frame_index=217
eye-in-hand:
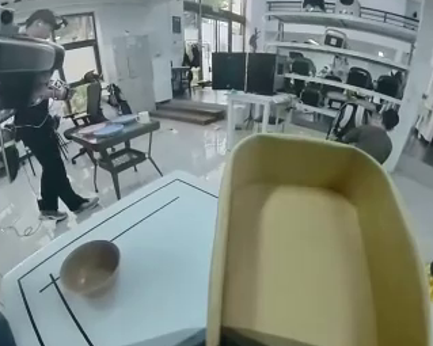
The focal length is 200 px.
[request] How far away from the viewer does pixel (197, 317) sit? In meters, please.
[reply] approximately 0.27 m
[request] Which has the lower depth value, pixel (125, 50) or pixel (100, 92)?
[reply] pixel (100, 92)
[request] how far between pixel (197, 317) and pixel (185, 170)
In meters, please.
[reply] approximately 2.21 m
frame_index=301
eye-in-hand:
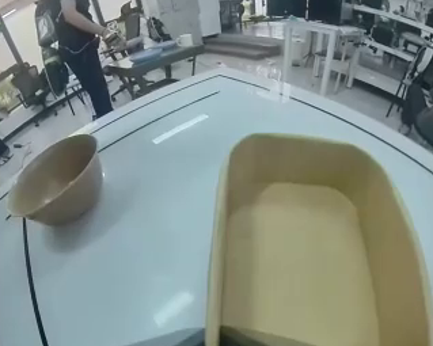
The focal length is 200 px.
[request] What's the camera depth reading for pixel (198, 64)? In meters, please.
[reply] approximately 3.52 m
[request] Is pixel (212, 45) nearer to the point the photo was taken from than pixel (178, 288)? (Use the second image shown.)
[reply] no
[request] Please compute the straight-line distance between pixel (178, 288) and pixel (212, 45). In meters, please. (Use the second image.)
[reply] approximately 4.92 m
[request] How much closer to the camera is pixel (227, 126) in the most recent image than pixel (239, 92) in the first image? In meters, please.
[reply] 2.25 m
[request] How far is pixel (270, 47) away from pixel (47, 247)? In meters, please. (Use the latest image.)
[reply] approximately 4.24 m
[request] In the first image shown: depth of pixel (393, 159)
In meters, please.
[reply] approximately 2.51 m
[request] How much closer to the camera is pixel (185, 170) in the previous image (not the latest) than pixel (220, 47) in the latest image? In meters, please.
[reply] 1.49 m
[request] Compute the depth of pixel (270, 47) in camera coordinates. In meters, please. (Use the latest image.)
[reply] approximately 3.51 m
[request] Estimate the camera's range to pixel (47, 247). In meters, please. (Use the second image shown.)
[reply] approximately 0.17 m
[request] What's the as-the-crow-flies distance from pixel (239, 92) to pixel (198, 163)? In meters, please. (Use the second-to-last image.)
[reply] approximately 1.00 m
